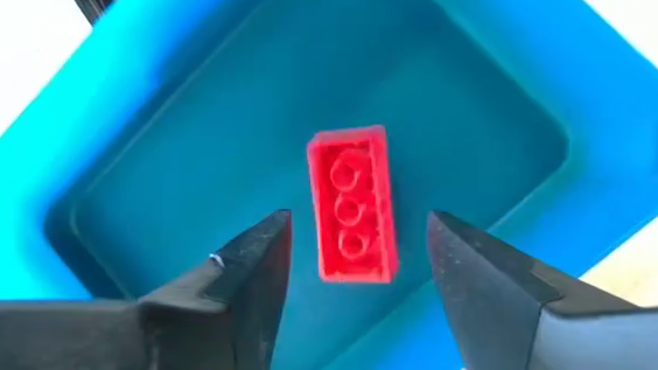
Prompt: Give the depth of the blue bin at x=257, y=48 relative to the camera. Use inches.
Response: Close to 8.1 in.

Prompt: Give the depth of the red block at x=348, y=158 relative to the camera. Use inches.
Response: Close to 6.6 in.

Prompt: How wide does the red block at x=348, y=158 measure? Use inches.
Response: Probably around 1.3 in.

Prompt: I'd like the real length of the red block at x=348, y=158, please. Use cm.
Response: Roughly 6.7 cm at its longest.

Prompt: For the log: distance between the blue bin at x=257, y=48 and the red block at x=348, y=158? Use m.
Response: I get 0.085 m.

